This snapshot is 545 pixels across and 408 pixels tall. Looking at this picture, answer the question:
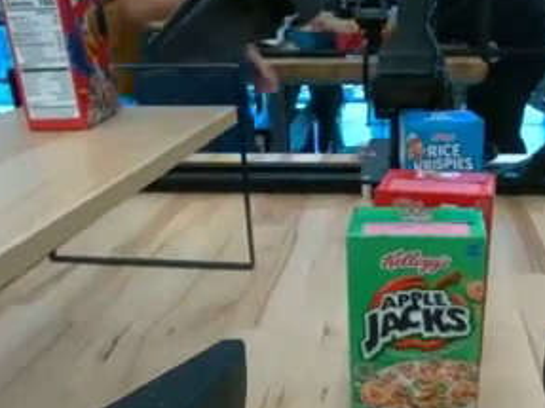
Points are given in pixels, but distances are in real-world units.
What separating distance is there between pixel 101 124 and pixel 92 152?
0.09m

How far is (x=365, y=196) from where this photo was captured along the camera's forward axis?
74.9 centimetres

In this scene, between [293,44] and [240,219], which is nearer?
[240,219]

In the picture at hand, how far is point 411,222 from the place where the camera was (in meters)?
0.32

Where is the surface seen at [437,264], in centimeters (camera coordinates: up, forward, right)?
(-3.1, 30.8, 8.5)

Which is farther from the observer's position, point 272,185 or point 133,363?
point 272,185

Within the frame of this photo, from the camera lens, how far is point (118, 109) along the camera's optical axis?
0.52 m

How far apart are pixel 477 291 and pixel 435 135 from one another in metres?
0.28

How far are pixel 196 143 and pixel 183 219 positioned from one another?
0.936 ft

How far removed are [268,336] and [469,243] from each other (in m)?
0.20

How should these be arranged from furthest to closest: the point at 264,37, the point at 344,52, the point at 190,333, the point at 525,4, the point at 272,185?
the point at 344,52 → the point at 525,4 → the point at 272,185 → the point at 190,333 → the point at 264,37

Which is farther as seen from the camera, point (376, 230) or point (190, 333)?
point (190, 333)

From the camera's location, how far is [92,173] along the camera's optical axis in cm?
35.0

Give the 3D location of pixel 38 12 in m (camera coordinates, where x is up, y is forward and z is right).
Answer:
(0.126, 0.438, -0.153)

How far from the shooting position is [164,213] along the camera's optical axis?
2.418 ft

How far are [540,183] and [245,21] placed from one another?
45.5 cm

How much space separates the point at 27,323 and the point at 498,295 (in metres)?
0.38

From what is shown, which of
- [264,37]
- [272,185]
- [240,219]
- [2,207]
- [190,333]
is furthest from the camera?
[272,185]

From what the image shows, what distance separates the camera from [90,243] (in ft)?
2.16

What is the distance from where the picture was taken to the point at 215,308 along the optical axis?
0.51m

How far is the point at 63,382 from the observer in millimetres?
422

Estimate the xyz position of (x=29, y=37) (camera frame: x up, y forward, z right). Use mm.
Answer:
(112, 445, -162)

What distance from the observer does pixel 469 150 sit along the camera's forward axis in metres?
0.56
